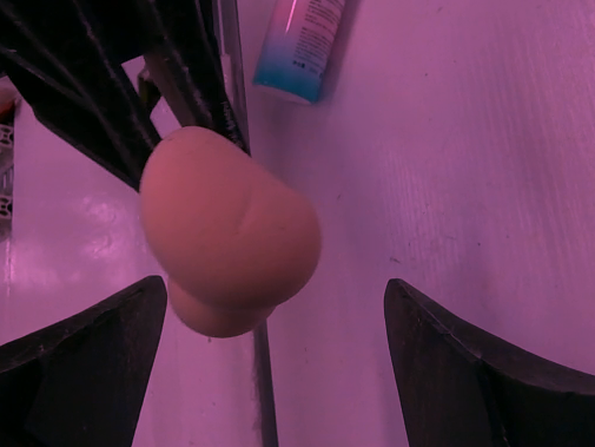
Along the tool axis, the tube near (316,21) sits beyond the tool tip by 0.207 m.
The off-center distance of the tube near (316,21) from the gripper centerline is 0.020 m right.
